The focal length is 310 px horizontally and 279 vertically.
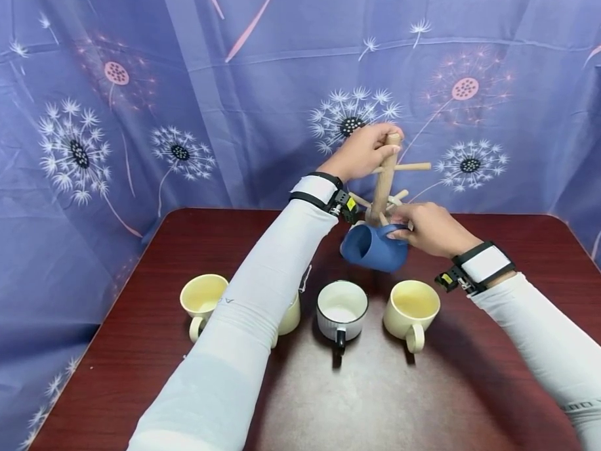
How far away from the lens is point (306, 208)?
0.403m

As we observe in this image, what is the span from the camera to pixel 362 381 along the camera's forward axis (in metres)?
0.498

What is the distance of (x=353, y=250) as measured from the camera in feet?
1.874

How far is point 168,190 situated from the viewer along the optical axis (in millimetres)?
785

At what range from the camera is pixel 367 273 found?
0.669 meters

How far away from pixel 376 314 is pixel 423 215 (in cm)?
24.9

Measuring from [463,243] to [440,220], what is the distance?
0.047 m

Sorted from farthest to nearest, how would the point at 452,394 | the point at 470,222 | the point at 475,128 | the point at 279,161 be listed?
the point at 470,222 → the point at 279,161 → the point at 475,128 → the point at 452,394

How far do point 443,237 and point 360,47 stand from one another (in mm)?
342

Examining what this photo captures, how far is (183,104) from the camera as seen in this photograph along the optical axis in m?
0.592

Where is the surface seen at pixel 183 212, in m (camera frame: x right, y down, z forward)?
(-0.300, -0.036, 0.830)

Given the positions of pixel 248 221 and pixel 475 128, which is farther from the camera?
pixel 248 221

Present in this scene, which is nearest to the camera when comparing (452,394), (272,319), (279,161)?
(272,319)

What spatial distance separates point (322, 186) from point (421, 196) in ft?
1.355

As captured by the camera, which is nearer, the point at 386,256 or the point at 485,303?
the point at 485,303

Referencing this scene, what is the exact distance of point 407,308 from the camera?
1.675 ft

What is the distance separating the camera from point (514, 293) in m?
0.366

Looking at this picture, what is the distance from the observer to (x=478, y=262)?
38.5cm

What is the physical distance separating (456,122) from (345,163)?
0.303 m

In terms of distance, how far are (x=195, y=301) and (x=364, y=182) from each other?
44.6 centimetres

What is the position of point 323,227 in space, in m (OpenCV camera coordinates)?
(0.031, 0.003, 0.411)

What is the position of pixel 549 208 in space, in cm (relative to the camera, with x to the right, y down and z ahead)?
(60.1, -4.6, 71.2)

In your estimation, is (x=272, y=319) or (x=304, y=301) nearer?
(x=272, y=319)
